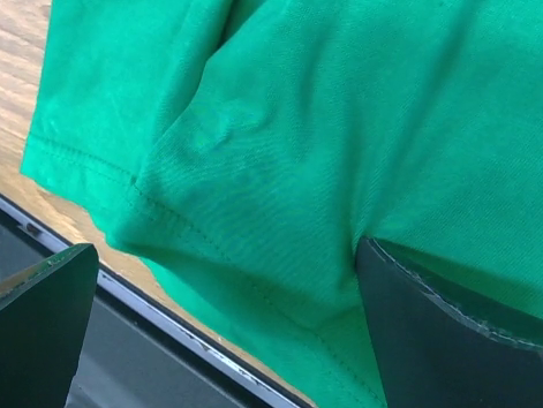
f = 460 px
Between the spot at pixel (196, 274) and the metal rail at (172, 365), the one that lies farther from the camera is the metal rail at (172, 365).
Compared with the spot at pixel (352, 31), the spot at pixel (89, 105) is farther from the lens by 59 millimetres.
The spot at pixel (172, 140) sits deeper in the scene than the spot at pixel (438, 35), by 34 millimetres.
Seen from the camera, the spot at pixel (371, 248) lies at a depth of 137 millimetres.
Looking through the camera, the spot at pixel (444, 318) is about 89 millimetres away.
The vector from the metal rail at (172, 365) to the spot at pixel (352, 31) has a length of 168 millimetres.
